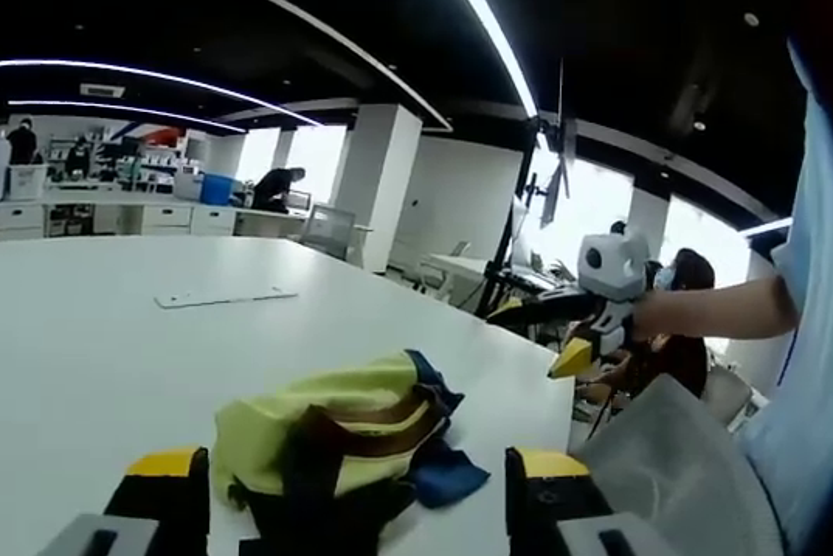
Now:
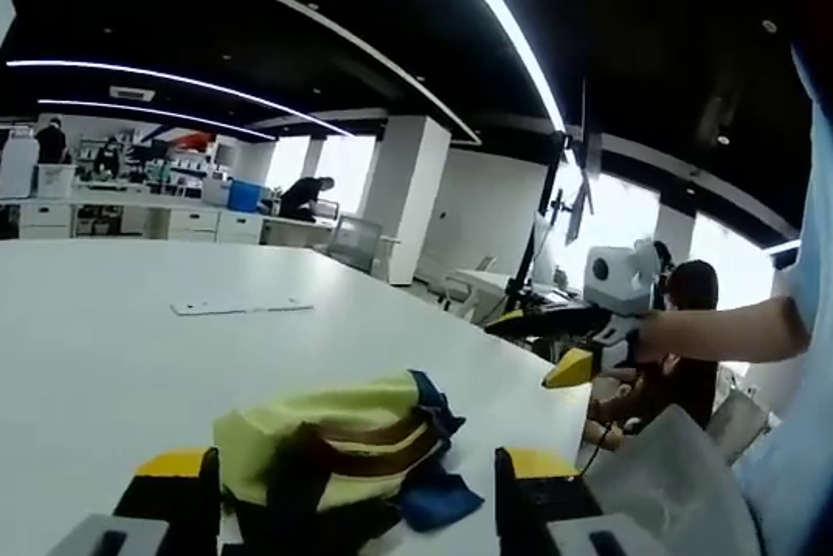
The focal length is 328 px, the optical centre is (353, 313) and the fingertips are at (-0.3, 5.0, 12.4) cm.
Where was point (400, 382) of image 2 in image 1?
[399, 362]
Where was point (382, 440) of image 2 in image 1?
[388, 419]
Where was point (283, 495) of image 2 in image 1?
[298, 482]
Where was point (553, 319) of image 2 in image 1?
[549, 306]
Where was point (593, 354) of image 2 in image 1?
[592, 343]
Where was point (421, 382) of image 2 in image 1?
[417, 362]
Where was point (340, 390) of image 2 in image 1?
[343, 372]
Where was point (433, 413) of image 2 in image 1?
[434, 391]
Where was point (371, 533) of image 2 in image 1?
[388, 515]
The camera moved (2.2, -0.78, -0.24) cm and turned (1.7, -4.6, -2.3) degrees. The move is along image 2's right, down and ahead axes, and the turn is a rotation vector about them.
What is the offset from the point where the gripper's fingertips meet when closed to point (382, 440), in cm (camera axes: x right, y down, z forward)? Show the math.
Same point in image 1: (388, 419)
Lens distortion: small
Corrected for the turn = (388, 419) rotated by (-1.7, 4.6, 2.3) degrees = (411, 433)
Shift in x = 411 − 382 = 29 px
Pixels from centre = 411 − 353 = 58 px
Depth = (focal length × move right − pixels from centre × move ahead) / shift = (328 × 2.2 − 58 × (-0.24)) / 29 = (721.6 − (-13.92)) / 29 = 735.52 / 29 = 25.4 cm
Right of the camera ≈ 2.4 cm
Down from the camera ≈ 10.3 cm
Offset = (right, down, depth) − fingertips = (2.4, 10.3, 25.4) − (-0.3, 5.0, 12.4) = (2.7, 5.3, 13.0) cm
If I closed now, would that point be between the fingertips? no
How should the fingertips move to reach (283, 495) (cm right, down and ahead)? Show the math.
Same point in image 1: (298, 482)
Lens distortion: too large to triangulate
Estimated depth ≈ 19.2 cm
Right of the camera ≈ -4.7 cm
Down from the camera ≈ 12.2 cm
Offset = (right, down, depth) − fingertips = (-4.7, 12.2, 19.2) − (-0.3, 5.0, 12.4) = (-4.4, 7.2, 6.8) cm
If I closed now, would that point be between the fingertips? no
